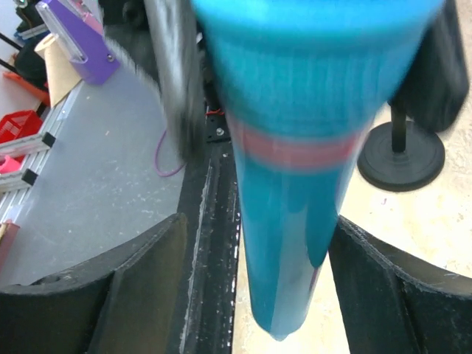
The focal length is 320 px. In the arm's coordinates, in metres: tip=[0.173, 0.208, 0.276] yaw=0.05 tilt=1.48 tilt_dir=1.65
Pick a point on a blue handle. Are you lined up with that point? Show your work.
Blue handle: pixel (285, 244)
Going straight down, the gripper lands at: (253, 237)
Offset right in the picture ≈ 0.024 m
Offset up in the picture ≈ -0.023 m
Picture right, in the arm's axes = (cos(yaw), sin(yaw)) = (cos(0.05), sin(0.05)) = (0.999, 0.050)
Picture up, in the arm's axes = (-sin(yaw), cos(yaw)) = (-0.050, 0.999)
Move = offset right × picture right + offset up × picture up = 0.024 × (0.999, 0.050) + (-0.023) × (-0.050, 0.999) = (0.025, -0.022) m
Goal = tip + move = (0.173, 0.208) + (0.025, -0.022) = (0.198, 0.186) m
Length of the move = √(0.025² + (-0.022)²) = 0.033 m
Lined up (within 0.02 m)? 0.033 ≥ 0.02, so no
